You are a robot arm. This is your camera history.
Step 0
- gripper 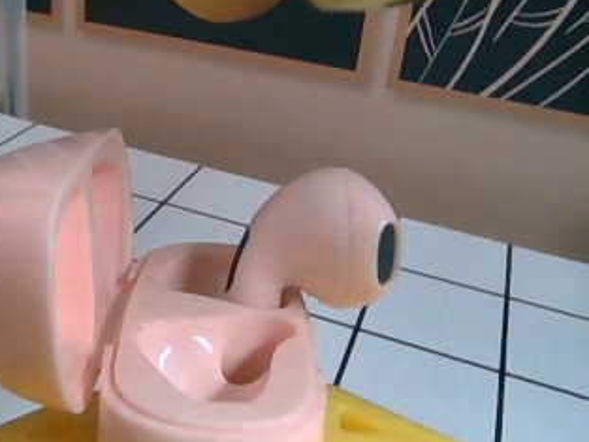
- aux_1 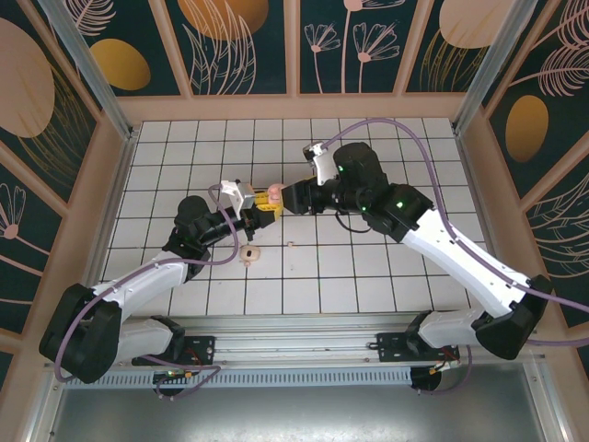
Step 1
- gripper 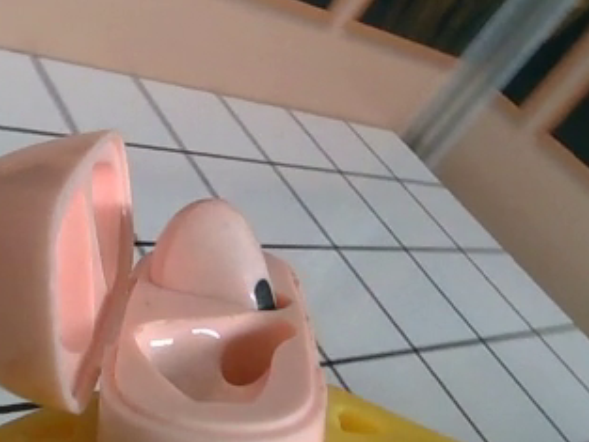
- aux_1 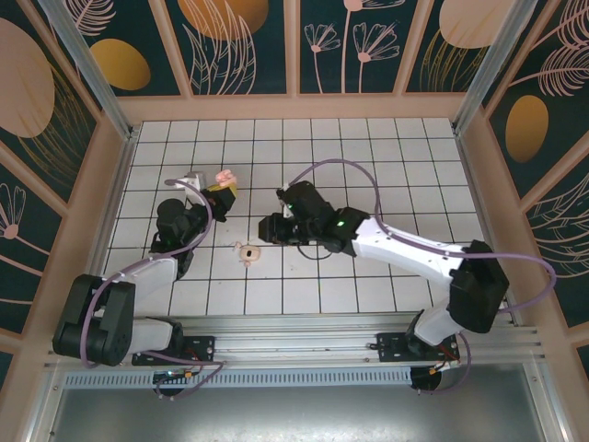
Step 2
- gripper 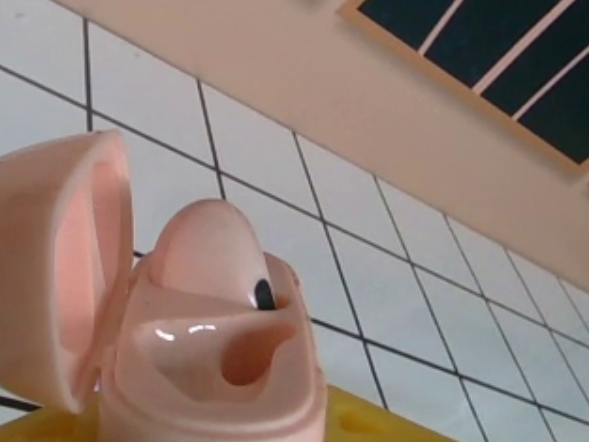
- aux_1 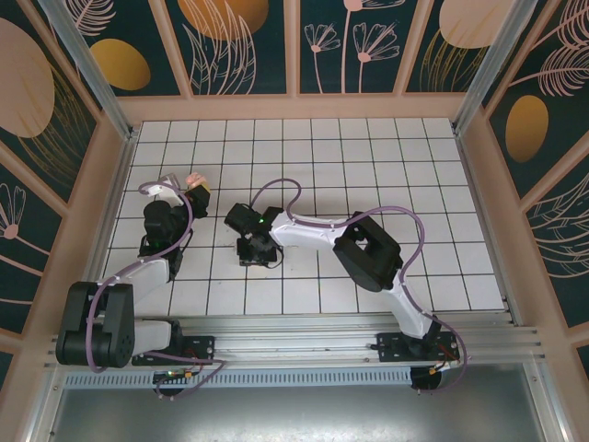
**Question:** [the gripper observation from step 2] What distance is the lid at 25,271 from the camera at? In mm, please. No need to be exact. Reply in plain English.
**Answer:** The lid at 25,271 is at a depth of 62 mm.

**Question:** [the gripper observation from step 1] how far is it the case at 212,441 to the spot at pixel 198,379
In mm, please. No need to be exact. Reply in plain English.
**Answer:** The direct distance between the case at 212,441 and the spot at pixel 198,379 works out to 16 mm.

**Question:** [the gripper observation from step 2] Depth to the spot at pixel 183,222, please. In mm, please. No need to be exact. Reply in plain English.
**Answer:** Measured from the camera, the spot at pixel 183,222 is 87 mm away.

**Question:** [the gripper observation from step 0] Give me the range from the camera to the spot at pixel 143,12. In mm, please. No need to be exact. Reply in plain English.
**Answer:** In camera coordinates, the spot at pixel 143,12 has a depth of 777 mm.

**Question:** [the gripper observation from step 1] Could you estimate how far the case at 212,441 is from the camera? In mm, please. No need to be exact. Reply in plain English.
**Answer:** The range from the camera to the case at 212,441 is 59 mm.

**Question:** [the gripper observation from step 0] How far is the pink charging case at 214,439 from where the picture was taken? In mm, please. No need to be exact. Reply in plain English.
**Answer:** The estimated depth of the pink charging case at 214,439 from the camera is 64 mm.

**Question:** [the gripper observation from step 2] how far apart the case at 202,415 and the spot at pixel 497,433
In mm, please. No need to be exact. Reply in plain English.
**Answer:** The distance of the case at 202,415 from the spot at pixel 497,433 is about 516 mm.

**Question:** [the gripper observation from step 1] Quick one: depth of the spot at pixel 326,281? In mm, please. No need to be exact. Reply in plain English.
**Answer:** The spot at pixel 326,281 sits 558 mm from the camera.

